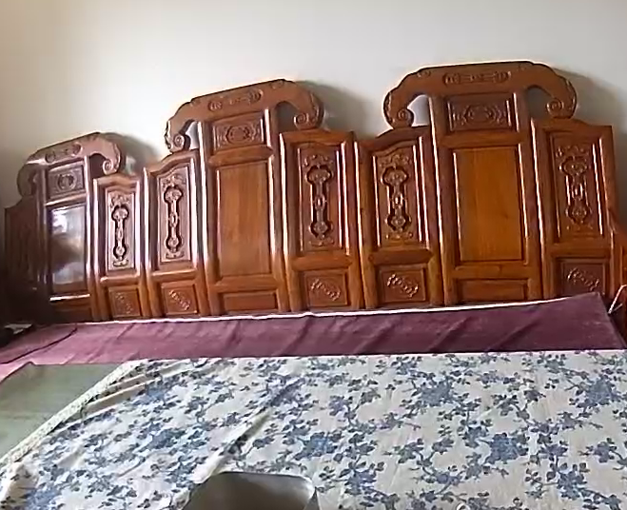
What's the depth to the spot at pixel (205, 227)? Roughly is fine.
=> Close to 178 centimetres.
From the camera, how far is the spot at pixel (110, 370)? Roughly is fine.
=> Roughly 108 centimetres from the viewpoint.
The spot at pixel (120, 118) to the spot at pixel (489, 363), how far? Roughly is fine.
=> ~155 centimetres
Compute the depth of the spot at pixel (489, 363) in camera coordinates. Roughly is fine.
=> Approximately 85 centimetres.
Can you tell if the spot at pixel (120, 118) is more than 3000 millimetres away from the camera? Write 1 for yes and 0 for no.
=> 0
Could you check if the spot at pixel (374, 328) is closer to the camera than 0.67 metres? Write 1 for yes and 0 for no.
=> 0
